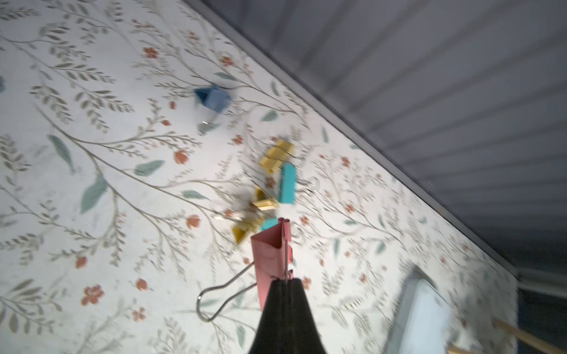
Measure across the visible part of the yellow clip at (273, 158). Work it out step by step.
Real span ≈ 5.2 cm
Edge pixels: (264, 169), (289, 142)
Apparent span = √((289 − 264)² + (169 − 142)²) = 37 px
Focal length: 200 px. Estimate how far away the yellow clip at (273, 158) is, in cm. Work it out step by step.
Depth = focal length × real span ÷ apparent span = 200 × 5.2 ÷ 37 = 28.1 cm
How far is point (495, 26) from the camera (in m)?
0.20
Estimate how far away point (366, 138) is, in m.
0.40
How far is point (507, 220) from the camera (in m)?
0.42
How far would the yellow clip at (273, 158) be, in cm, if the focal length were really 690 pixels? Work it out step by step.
Depth = focal length × real span ÷ apparent span = 690 × 5.2 ÷ 37 = 97.0 cm
